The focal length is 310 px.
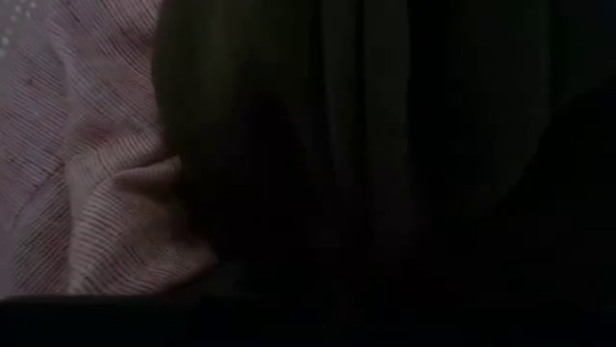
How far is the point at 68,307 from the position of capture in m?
0.036
